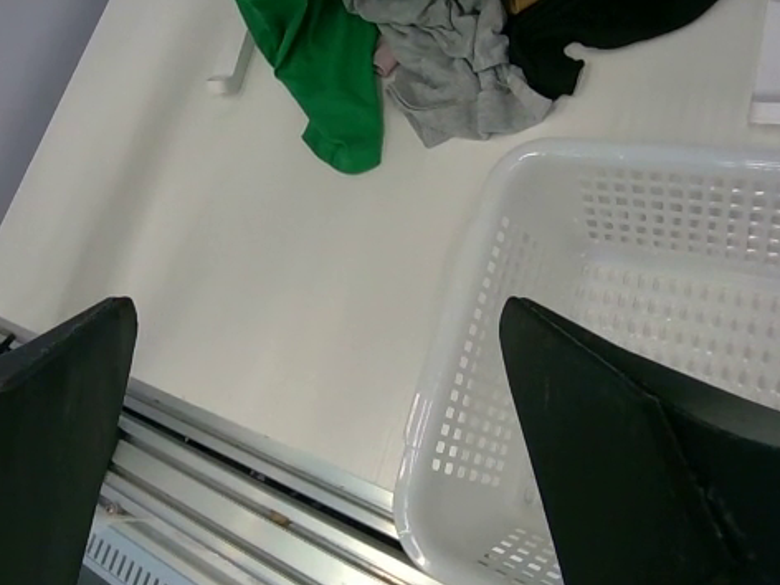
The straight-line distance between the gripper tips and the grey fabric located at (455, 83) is 0.442 metres.
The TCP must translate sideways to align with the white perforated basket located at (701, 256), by 0.247 metres to the right.
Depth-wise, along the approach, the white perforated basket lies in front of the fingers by 0.169 metres.
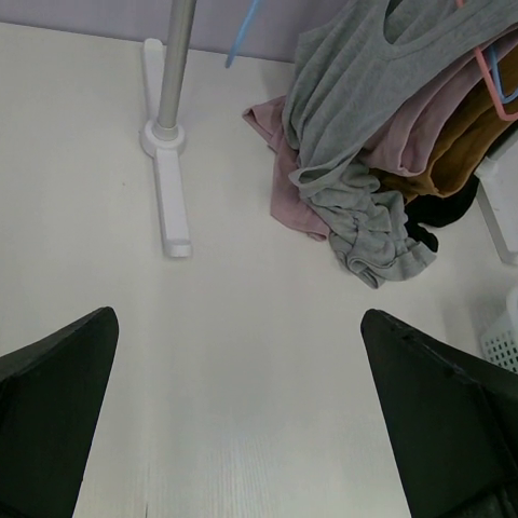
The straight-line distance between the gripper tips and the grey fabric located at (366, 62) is 0.431 metres.
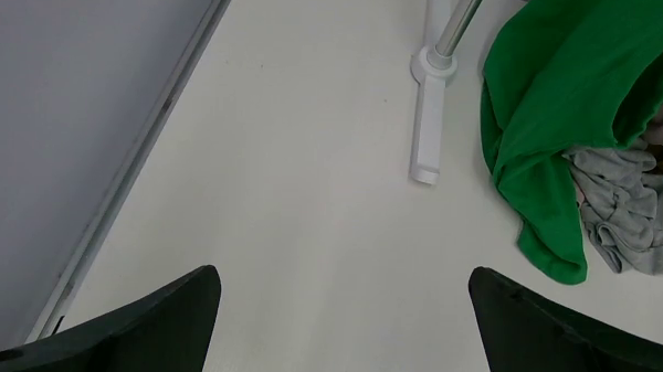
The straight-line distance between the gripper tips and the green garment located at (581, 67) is 0.398 metres.
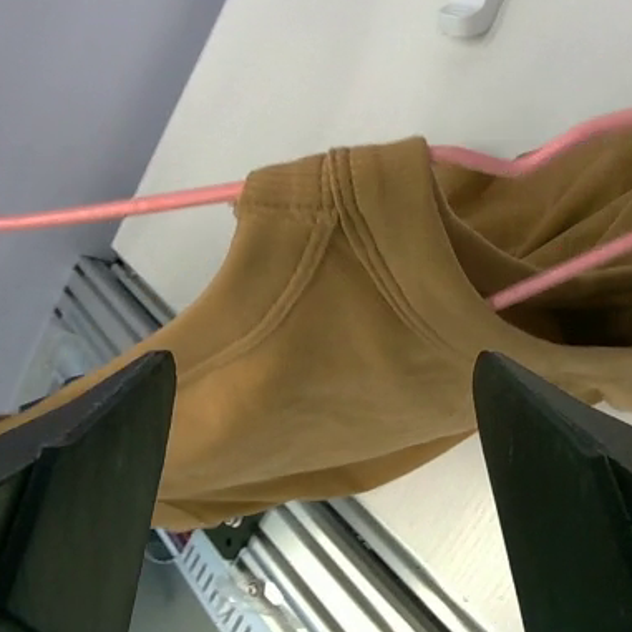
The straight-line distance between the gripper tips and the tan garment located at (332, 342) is 0.056 metres.
